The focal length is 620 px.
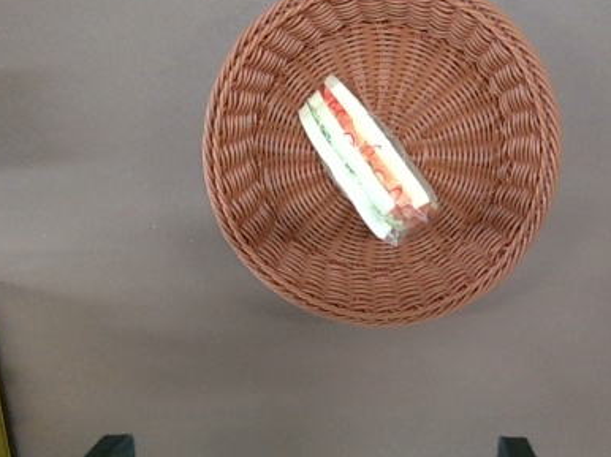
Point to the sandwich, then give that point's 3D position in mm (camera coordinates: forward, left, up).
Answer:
(366, 158), at (465, -47, 52)

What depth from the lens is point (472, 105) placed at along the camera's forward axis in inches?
20.73

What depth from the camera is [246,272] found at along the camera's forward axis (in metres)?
0.597

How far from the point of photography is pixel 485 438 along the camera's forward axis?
61.7 cm

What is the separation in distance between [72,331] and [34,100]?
0.729ft

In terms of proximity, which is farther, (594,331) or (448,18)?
(594,331)

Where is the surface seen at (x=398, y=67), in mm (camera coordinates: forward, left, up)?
(528, -80, 139)

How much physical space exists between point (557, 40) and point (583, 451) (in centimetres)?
41.6

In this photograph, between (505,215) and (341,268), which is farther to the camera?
(341,268)

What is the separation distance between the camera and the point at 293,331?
607mm

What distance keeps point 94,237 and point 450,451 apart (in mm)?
416

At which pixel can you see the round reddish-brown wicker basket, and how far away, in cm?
(488, 70), 51.0 cm

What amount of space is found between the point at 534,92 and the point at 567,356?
27.4 cm

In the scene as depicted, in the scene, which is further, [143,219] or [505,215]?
[143,219]

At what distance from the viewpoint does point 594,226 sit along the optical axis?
556 mm

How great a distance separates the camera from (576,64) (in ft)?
1.722

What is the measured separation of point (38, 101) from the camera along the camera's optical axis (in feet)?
1.890

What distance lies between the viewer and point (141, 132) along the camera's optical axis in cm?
57.4

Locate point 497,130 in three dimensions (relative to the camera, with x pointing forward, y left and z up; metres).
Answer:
(0.530, -0.170, 0.086)
